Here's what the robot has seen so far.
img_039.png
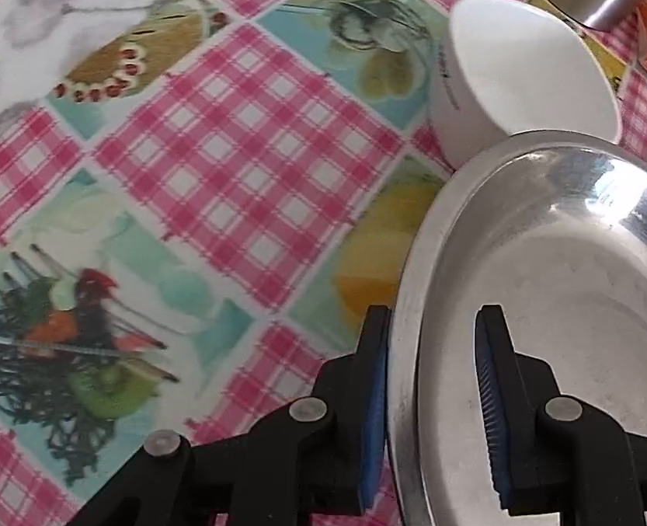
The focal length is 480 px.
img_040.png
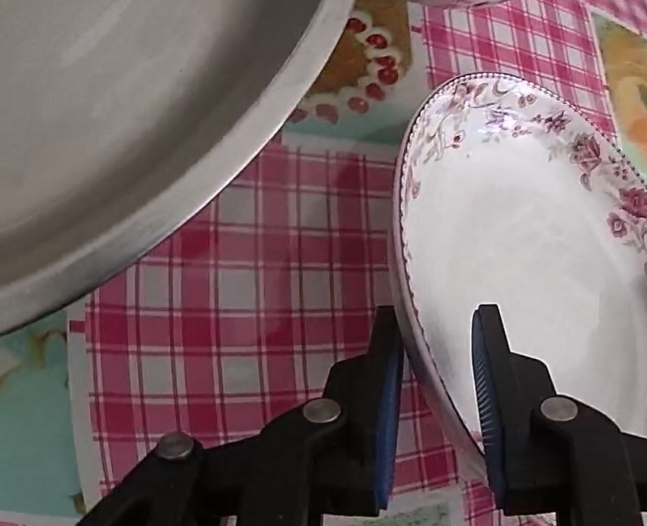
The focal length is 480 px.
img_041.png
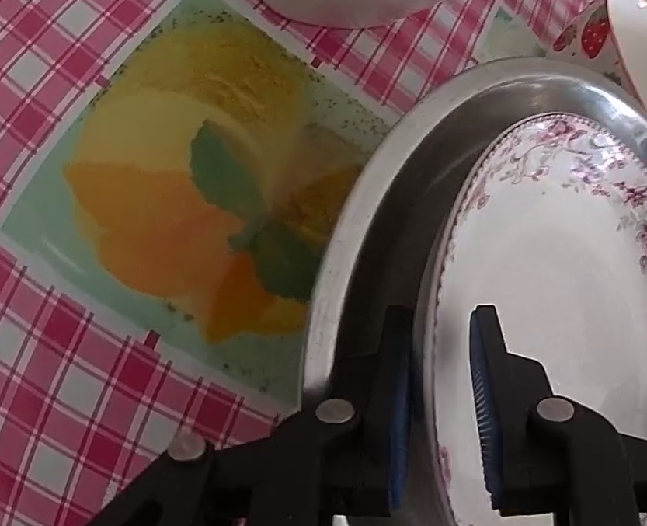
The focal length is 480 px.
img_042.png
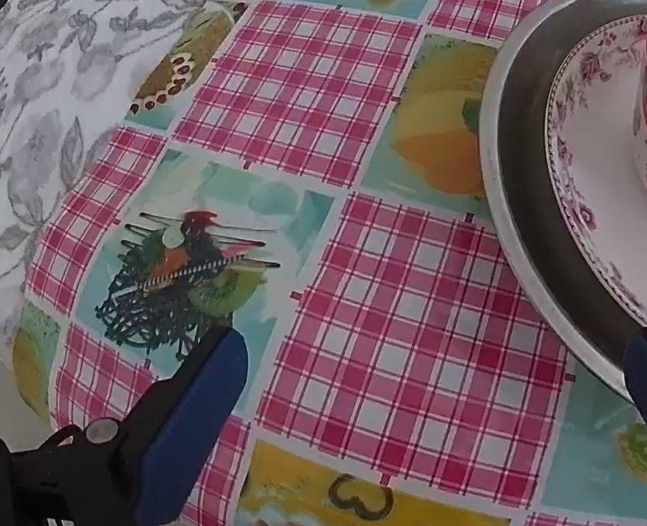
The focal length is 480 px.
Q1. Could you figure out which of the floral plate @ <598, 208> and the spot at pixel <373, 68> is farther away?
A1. The spot at pixel <373, 68>

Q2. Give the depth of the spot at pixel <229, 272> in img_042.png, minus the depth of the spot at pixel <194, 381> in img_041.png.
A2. 3.7 inches

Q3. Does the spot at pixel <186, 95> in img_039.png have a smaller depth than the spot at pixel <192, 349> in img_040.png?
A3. No

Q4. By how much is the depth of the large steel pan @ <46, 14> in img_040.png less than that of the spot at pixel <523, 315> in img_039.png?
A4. 1.9 inches

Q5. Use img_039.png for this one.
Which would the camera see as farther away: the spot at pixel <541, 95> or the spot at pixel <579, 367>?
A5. The spot at pixel <541, 95>

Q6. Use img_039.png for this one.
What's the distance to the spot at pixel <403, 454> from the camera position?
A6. ~3.7 inches

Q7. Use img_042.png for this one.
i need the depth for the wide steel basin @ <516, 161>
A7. ~6.5 inches

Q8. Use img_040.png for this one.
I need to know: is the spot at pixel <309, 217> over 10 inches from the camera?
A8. No

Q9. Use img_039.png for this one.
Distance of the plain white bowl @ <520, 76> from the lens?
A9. ~10.9 inches

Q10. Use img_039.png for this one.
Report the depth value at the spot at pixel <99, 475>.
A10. ~6.7 inches

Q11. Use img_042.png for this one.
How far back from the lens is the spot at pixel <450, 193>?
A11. ~9.0 inches

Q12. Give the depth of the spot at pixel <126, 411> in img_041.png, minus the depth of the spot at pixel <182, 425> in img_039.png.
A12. -2.3 inches

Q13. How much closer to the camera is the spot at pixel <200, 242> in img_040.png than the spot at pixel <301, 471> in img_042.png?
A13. 2.0 inches

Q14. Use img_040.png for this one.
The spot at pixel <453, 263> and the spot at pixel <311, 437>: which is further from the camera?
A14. The spot at pixel <453, 263>

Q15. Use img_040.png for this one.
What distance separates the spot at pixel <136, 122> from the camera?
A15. ~4.7 inches

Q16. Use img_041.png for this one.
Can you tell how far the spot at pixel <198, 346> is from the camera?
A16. ~5.6 inches

